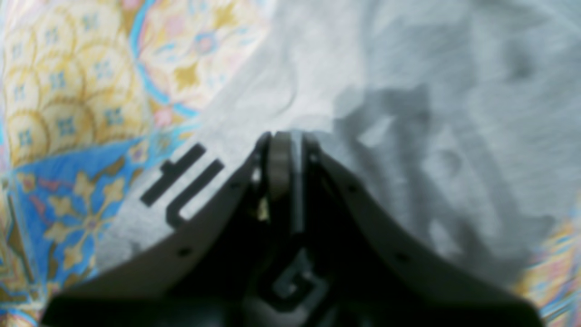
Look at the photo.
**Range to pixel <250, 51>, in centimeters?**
Estimated at 14.9 centimeters.

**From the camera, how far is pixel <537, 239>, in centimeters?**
Approximately 15.3 centimeters.

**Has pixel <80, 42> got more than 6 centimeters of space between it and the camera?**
yes

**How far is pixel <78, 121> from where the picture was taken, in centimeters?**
Approximately 14.7 centimeters.

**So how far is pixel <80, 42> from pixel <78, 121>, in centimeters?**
About 4.6 centimeters, straight-line.

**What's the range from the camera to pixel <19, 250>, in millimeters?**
Roughly 148 millimeters.

